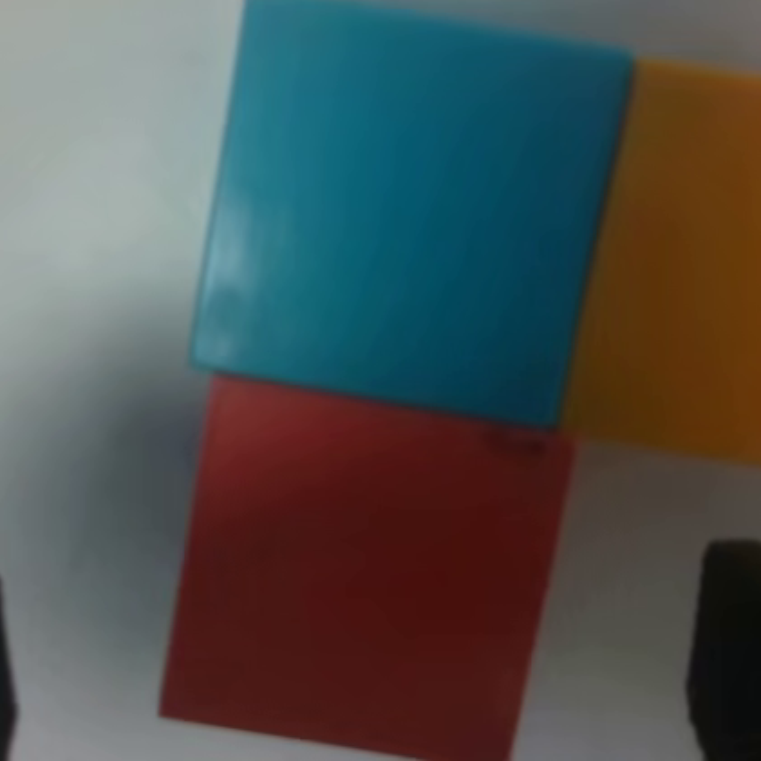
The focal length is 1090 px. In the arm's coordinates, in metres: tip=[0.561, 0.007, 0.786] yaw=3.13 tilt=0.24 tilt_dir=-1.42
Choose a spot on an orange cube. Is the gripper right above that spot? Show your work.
Orange cube: at (752, 273)
Going straight down, the gripper lands at: (338, 604)
Gap right in the picture ≈ 0.045 m
Gap up in the picture ≈ 0.037 m
Picture right, in the arm's axes = (cos(yaw), sin(yaw)) = (cos(3.13), sin(3.13)) = (-1.000, 0.012)
Picture up, in the arm's axes = (-sin(yaw), cos(yaw)) = (-0.012, -1.000)
Move = gap right × picture right + gap up × picture up = 0.045 × (-1.000, 0.012) + 0.037 × (-0.012, -1.000) = (-0.045, -0.036) m
Goal = tip + move = (0.561, 0.007) + (-0.045, -0.036) = (0.516, -0.029) m
Length of the move = √((-0.045)² + (-0.036)²) = 0.058 m
Lined up (within 0.02 m)? 0.058 ≥ 0.02, so no
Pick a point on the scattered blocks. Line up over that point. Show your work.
Scattered blocks: at (418, 420)
Going straight down, the gripper lands at: (338, 604)
Gap right in the picture ≈ 0.009 m
Gap up in the picture ≈ 0.021 m
Picture right, in the arm's axes = (cos(yaw), sin(yaw)) = (cos(3.13), sin(3.13)) = (-1.000, 0.012)
Picture up, in the arm's axes = (-sin(yaw), cos(yaw)) = (-0.012, -1.000)
Move = gap right × picture right + gap up × picture up = 0.009 × (-1.000, 0.012) + 0.021 × (-0.012, -1.000) = (-0.009, -0.021) m
Goal = tip + move = (0.561, 0.007) + (-0.009, -0.021) = (0.552, -0.014) m
Length of the move = √((-0.009)² + (-0.021)²) = 0.023 m
Lined up already (within 0.02 m)? 0.023 ≥ 0.02, so no
